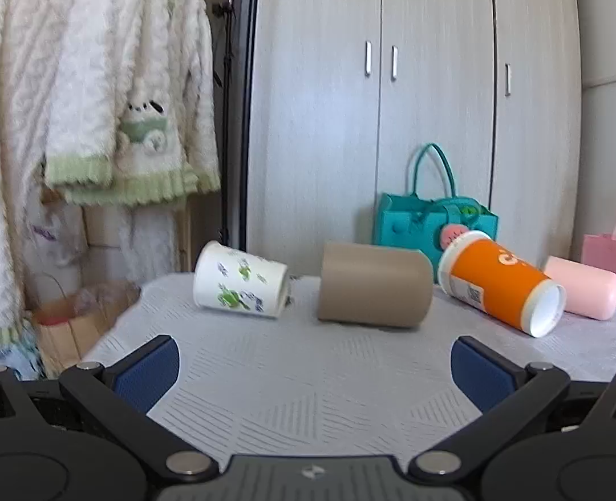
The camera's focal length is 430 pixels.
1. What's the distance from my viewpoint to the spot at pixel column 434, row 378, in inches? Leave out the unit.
12.2
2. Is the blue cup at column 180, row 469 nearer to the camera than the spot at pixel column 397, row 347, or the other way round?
no blue cup visible
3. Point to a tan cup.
column 375, row 285
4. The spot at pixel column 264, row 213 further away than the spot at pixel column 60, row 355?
yes
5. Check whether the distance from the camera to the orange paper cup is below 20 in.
yes
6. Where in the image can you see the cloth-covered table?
column 306, row 379
